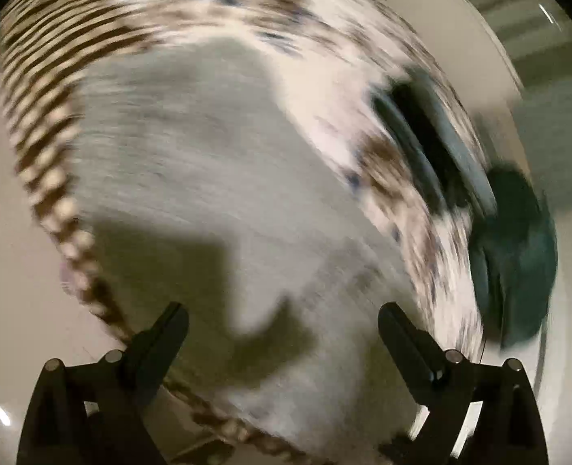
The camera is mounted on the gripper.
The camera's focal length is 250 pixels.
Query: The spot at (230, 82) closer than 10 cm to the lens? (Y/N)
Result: N
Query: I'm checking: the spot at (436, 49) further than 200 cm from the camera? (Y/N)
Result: N
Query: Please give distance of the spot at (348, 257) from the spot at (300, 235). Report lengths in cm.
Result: 6.8 cm
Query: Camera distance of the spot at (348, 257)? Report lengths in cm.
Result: 26.9 cm
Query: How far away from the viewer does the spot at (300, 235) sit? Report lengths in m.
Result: 0.238 m
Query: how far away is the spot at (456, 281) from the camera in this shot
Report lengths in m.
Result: 0.492 m
